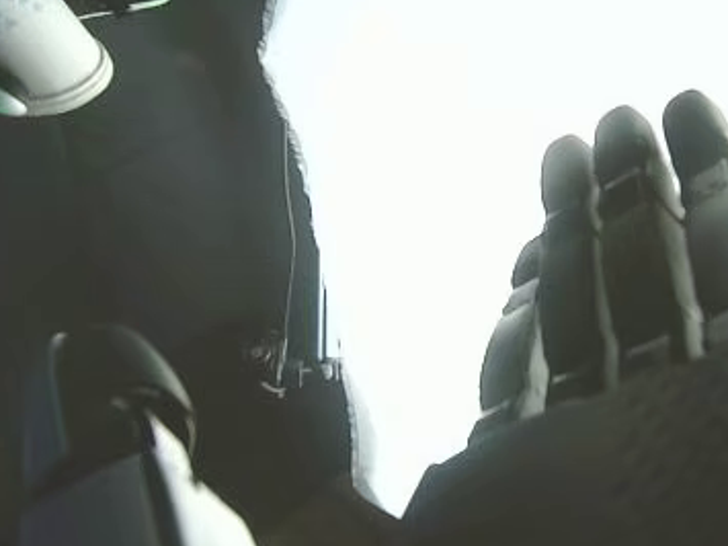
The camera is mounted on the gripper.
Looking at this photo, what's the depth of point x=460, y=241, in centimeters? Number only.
44.8

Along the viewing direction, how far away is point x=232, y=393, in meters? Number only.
0.658

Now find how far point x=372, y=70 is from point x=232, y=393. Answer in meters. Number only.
0.356

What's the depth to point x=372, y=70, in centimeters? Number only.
43.1

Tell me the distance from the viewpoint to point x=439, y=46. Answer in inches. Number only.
14.8

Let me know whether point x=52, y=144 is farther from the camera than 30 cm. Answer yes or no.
Yes

